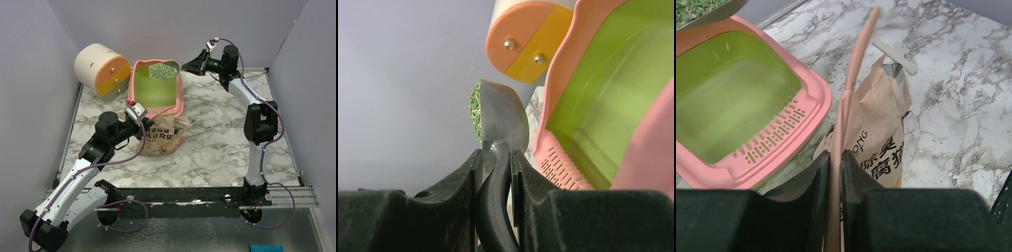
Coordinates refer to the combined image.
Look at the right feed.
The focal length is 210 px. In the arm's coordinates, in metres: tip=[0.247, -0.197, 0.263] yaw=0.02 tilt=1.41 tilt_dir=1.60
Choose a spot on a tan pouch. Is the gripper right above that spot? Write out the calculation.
Tan pouch: at (877, 131)
Going straight down, the gripper lands at: (846, 210)
Error right in the picture ≈ 0.036 m
Error up in the picture ≈ 0.034 m
Picture right, in the arm's axes = (cos(yaw), sin(yaw)) = (cos(0.02), sin(0.02)) = (1.000, 0.020)
Picture up, in the arm's axes = (-sin(yaw), cos(yaw)) = (-0.020, 1.000)
Move = error right · picture right + error up · picture up = 0.036 · (1.000, 0.020) + 0.034 · (-0.020, 1.000) = (0.035, 0.035) m
New position = tip + move = (0.247, -0.197) + (0.035, 0.035) = (0.282, -0.162) m
Distance to move = √(0.035² + 0.035²) = 0.049 m
Lined up (within 0.02 m)? 0.049 ≥ 0.02, so no
